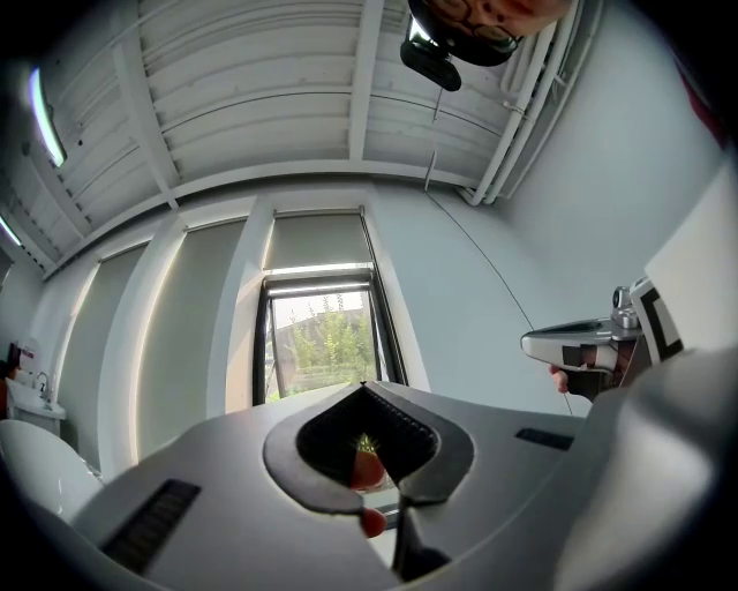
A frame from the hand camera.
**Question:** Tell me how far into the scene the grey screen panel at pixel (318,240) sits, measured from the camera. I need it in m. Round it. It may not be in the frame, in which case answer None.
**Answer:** Approx. 1.2 meters

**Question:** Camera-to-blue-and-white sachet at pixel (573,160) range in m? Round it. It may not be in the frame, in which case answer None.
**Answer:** None

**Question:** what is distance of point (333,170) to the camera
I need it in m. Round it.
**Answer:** Approx. 1.2 meters

